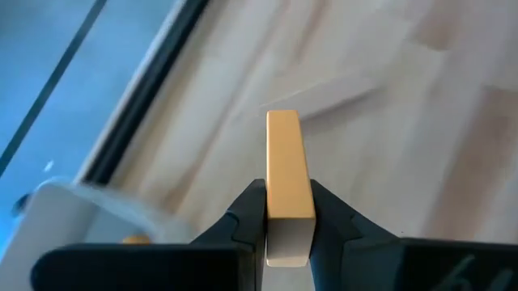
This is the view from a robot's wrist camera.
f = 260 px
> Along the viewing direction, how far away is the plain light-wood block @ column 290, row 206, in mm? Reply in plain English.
The plain light-wood block @ column 290, row 206 is at a depth of 86 mm.
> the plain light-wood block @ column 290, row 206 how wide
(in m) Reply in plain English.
Edge to edge, the plain light-wood block @ column 290, row 206 spans 0.015 m.
